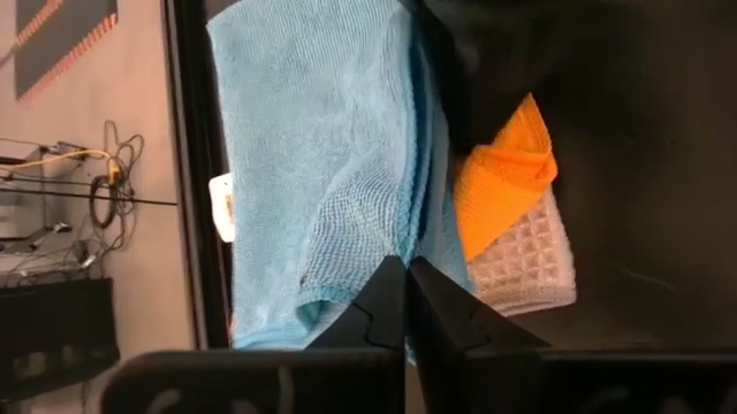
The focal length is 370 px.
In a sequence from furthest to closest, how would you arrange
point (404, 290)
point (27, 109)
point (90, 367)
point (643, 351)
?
point (27, 109), point (90, 367), point (404, 290), point (643, 351)

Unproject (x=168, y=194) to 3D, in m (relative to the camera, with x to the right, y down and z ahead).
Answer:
(-0.997, -0.077, 1.822)

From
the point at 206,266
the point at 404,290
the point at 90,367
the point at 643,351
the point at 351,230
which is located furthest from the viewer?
the point at 90,367

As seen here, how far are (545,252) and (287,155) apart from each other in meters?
0.14

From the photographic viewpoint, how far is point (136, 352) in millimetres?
1883

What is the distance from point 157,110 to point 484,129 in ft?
7.10

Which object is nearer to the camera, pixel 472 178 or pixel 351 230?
pixel 351 230

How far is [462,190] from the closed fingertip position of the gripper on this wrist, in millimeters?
60

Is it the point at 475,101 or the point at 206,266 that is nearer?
the point at 475,101

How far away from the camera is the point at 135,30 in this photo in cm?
206.8

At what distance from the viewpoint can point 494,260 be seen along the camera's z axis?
165mm

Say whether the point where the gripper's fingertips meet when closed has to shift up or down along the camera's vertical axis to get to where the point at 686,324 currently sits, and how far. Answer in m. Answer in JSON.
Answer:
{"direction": "down", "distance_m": 0.025}

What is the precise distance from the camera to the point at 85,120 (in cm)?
231.3

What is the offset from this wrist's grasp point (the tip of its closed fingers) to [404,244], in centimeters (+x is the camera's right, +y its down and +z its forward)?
(0.1, -0.8, 1.1)

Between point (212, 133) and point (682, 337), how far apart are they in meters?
0.31

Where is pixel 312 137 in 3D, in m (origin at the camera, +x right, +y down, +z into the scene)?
(-0.033, -0.041, 0.207)

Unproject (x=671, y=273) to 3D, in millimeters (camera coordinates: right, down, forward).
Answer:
(118, 25, 145)

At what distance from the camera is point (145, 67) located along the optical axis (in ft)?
6.54

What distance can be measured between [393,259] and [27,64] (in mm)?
3925

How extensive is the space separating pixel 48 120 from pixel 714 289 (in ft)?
11.36

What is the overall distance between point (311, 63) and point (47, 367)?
227.7 centimetres

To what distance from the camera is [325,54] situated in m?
0.20

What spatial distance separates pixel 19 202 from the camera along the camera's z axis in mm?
2491

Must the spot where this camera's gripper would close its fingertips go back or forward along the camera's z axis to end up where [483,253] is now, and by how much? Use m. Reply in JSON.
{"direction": "forward", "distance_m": 0.058}

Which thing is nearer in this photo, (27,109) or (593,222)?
(593,222)

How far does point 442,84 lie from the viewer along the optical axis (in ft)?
0.47

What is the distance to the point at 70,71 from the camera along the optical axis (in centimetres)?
244.7
